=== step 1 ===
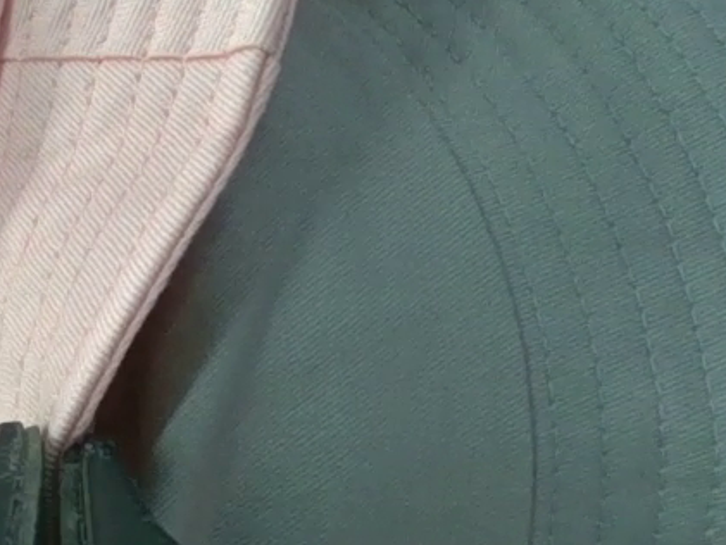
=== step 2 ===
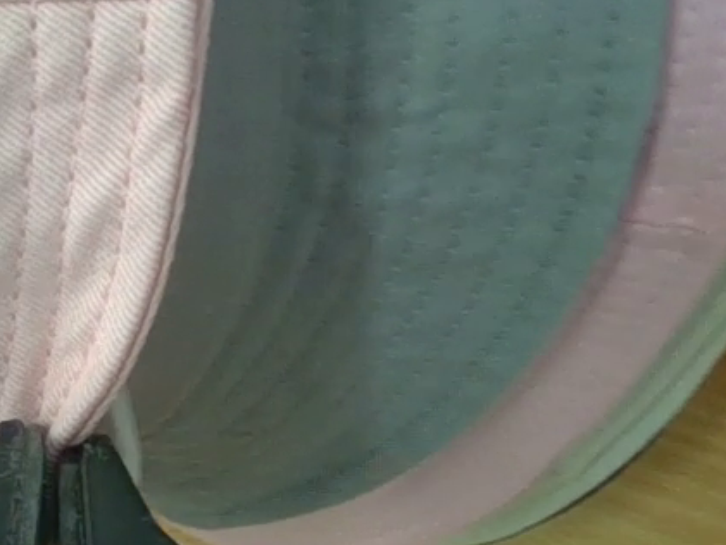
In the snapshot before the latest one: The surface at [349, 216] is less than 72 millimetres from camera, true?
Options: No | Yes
No
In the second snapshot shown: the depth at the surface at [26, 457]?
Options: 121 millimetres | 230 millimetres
121 millimetres
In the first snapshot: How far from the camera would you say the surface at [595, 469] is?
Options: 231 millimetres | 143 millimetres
143 millimetres
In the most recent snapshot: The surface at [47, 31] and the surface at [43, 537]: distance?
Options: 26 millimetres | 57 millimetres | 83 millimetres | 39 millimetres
57 millimetres
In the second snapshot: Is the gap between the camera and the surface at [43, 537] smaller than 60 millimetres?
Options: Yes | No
No
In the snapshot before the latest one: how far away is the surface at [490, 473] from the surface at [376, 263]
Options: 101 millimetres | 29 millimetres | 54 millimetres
29 millimetres
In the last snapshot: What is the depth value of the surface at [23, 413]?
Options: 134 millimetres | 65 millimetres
134 millimetres
